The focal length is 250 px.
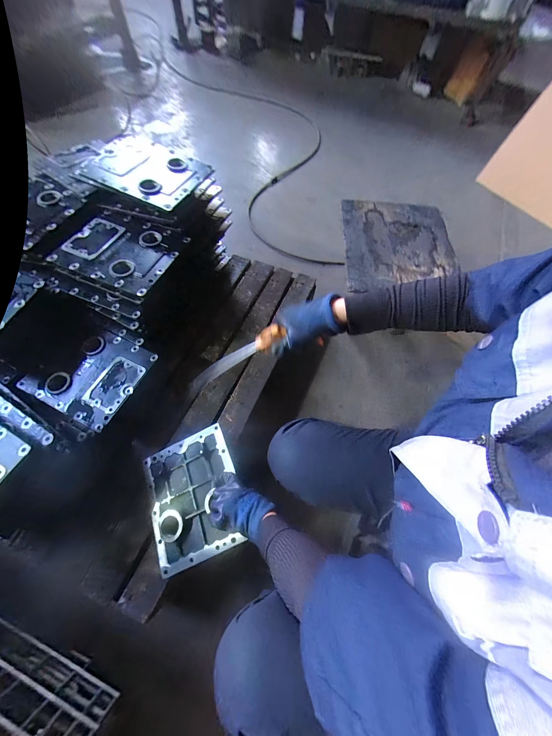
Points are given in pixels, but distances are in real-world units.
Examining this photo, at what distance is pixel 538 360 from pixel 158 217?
775mm

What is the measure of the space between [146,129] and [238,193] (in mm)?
1348

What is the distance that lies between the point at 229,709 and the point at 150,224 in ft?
2.881

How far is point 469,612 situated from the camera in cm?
13.2

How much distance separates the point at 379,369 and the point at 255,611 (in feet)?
2.561

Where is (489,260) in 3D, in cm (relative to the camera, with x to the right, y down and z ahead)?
(106.5, -53.6, 126.2)

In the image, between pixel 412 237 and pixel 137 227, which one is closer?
pixel 137 227

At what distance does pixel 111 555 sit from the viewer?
541 mm

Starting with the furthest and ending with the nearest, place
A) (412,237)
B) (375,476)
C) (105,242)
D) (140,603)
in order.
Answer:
(412,237) → (105,242) → (140,603) → (375,476)

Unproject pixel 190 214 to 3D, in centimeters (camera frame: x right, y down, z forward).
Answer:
(-25.2, -45.3, 74.2)

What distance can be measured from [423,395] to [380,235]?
0.569 metres

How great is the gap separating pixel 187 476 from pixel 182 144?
2226 millimetres

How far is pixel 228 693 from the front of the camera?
25.6 cm

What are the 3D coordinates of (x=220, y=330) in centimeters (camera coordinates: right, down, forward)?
(-18.2, -12.4, 83.3)

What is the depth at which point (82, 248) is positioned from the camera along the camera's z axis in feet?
1.986

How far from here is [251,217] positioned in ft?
4.857

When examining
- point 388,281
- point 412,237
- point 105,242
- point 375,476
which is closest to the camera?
point 375,476

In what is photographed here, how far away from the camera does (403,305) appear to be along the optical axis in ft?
1.282

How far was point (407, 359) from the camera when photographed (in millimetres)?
892

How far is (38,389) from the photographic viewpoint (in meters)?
0.603

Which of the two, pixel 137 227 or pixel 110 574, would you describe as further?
pixel 137 227

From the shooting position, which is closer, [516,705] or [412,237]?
[516,705]

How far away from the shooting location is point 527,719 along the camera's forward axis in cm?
9.5
